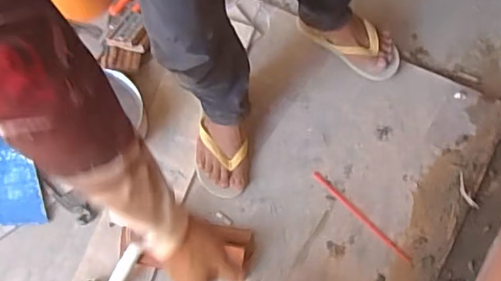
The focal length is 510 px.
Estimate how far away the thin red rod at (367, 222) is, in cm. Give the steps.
Edges: (313, 172), (410, 261)
Actual span ~ 26.6 cm
Apparent span = sqrt((410 - 313)**2 + (261 - 172)**2) = 132 px
Depth = focal length * actual span / apparent span = 510 * 26.6 / 132 = 102.8 cm
